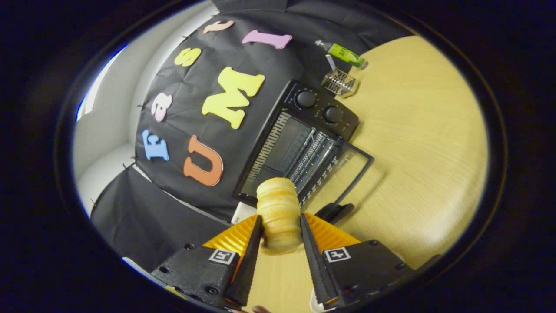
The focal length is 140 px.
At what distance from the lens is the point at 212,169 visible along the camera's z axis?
0.750 m

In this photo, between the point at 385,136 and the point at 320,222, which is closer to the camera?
the point at 320,222

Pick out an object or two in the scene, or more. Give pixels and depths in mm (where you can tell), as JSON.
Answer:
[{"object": "wooden table", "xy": [425, 152]}, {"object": "black cloth wall", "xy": [191, 143], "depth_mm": 724}, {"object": "toaster oven", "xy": [299, 139]}, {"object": "metal wire basket", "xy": [340, 81]}, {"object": "green bottle", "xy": [345, 53]}, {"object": "wire rack", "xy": [312, 156]}]

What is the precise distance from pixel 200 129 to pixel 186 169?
0.318 meters

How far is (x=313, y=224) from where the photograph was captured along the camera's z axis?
0.118m

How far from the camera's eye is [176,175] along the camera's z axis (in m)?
0.760

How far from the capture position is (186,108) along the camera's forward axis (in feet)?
2.216

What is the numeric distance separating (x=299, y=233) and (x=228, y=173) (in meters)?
0.711

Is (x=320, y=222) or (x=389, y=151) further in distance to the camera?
(x=389, y=151)

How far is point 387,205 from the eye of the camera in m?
0.133

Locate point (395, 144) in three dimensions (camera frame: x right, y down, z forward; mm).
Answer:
(179, -26, 164)

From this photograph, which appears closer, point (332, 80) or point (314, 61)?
point (332, 80)

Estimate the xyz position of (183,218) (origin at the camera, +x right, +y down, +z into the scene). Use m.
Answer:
(-0.631, 0.443, 0.642)

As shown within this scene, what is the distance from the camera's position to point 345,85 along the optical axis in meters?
0.370

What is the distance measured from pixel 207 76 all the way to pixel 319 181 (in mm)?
914

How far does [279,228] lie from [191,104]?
3.006 ft

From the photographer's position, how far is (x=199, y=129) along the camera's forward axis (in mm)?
707

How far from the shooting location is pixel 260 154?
0.985 ft
